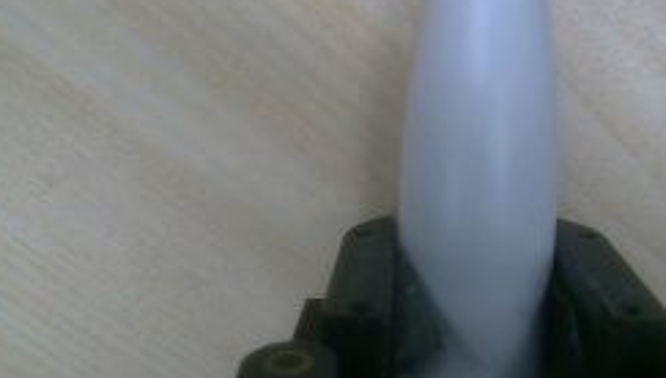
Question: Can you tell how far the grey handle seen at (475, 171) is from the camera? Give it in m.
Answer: 0.078 m

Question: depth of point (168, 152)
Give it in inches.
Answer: 4.6 in

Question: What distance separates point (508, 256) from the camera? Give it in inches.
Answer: 3.1 in

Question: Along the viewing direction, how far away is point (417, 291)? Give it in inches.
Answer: 3.3 in

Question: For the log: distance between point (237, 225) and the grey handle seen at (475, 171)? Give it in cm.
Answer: 5.5 cm

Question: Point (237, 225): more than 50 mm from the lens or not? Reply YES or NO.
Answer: YES

